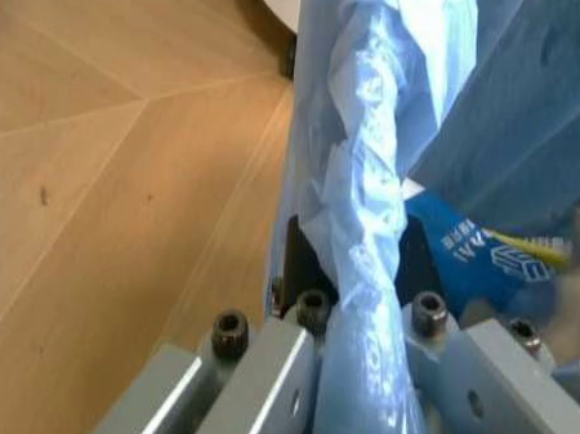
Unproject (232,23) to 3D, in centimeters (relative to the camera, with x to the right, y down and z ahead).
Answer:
(-7.9, -20.4, 58.7)

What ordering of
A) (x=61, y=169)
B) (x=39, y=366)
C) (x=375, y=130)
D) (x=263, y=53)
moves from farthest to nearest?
(x=263, y=53), (x=61, y=169), (x=39, y=366), (x=375, y=130)

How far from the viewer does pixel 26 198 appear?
465 mm

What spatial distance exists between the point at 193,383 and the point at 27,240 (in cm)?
44.8

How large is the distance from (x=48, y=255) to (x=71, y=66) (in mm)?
195

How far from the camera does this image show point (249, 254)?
0.471 m

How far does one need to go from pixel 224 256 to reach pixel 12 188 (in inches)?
9.32

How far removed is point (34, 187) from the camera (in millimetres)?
470

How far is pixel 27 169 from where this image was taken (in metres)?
0.477

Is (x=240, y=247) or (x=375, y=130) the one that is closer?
(x=375, y=130)

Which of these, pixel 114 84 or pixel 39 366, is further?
pixel 114 84

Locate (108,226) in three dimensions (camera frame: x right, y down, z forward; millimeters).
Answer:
(-195, 7, 464)

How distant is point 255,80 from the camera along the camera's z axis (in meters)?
0.556

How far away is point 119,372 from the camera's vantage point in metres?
0.414

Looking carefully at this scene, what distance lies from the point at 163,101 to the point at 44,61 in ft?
0.501

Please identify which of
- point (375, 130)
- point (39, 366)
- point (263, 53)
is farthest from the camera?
point (263, 53)

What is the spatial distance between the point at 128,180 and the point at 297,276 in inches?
16.76

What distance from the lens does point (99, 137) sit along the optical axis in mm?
501

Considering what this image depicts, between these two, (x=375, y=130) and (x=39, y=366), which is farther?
(x=39, y=366)

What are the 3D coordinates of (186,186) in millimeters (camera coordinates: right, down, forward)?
(-119, -27, 491)

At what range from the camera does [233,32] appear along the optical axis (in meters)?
0.581

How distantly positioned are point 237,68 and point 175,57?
8.2 cm

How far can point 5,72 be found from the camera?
0.521 metres
